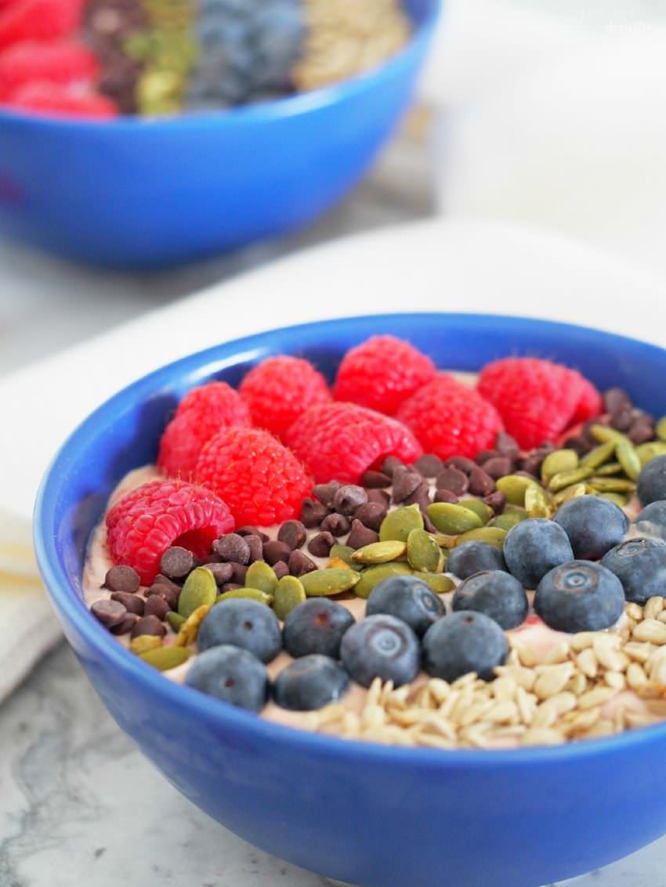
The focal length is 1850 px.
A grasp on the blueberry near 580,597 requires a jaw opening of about 0.6 in.
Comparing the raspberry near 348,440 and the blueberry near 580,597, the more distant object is the raspberry.
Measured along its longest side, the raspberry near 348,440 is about 1.0 in.
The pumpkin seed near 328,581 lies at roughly 12.2 in from the camera.
